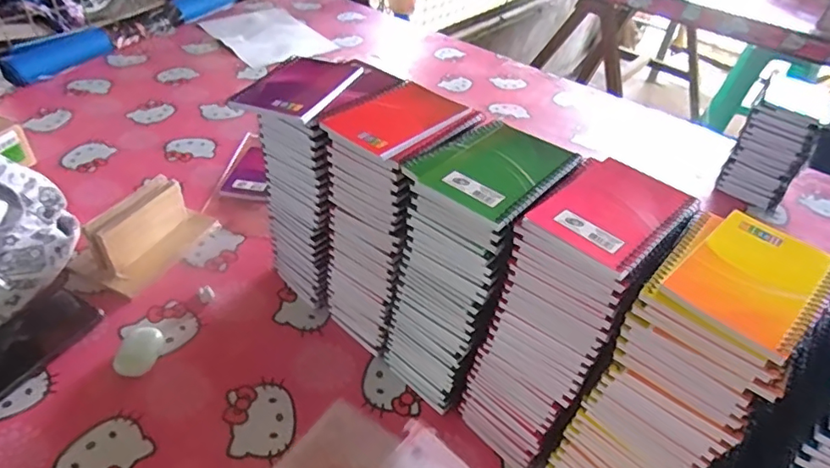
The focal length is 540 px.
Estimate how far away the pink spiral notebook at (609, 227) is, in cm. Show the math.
Edges: (521, 226), (698, 206)
Actual size ≈ 14.0 cm
Apparent size = √((698 - 521)² + (226 - 206)²) = 178 px
Distance from the camera = focal length · actual size / apparent size = 540 · 14.0 / 178 = 42.5 cm
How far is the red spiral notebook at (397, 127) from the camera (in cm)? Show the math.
Edges: (320, 124), (474, 111)
Actual size ≈ 15.1 cm
Apparent size = √((474 - 320)² + (124 - 111)²) = 155 px
Distance from the camera = focal length · actual size / apparent size = 540 · 15.1 / 155 = 52.6 cm
